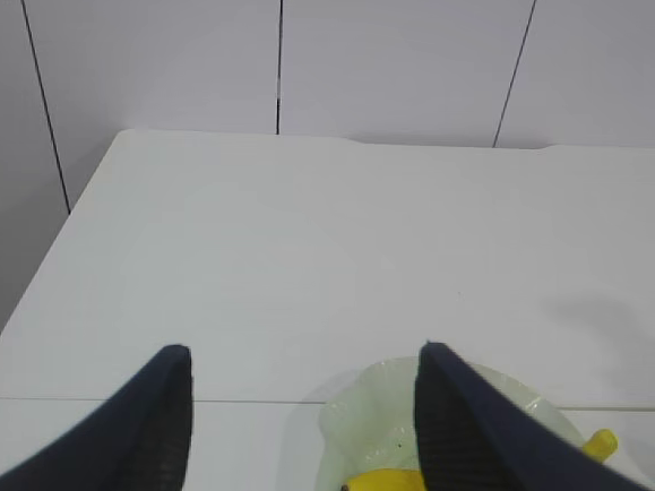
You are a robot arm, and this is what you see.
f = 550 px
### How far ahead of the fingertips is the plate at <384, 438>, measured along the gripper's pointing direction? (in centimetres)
28.5 cm

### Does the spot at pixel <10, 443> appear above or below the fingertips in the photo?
below

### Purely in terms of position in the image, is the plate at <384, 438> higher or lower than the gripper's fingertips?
lower

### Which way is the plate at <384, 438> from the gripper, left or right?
right

